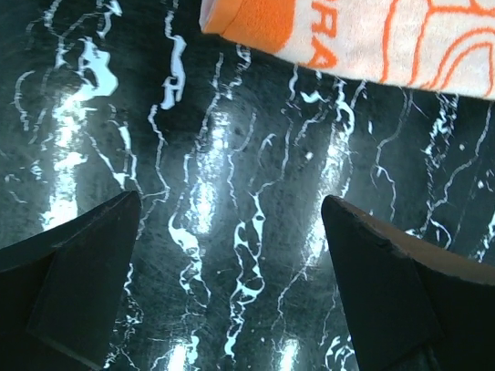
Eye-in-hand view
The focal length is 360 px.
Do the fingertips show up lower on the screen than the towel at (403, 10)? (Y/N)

Y

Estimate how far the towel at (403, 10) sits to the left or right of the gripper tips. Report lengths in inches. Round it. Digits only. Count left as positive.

-5

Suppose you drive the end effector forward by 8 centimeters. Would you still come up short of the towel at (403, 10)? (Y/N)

Y

